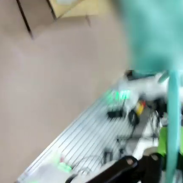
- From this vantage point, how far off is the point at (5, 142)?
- Estimated at 39.5 cm.
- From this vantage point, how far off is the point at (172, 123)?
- Estimated at 10.3 cm.
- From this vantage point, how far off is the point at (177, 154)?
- Estimated at 9.5 cm.
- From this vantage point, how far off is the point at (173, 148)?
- Estimated at 9.7 cm.
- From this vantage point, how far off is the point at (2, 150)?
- Estimated at 37.7 cm.
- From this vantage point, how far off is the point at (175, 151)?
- Estimated at 9.5 cm.
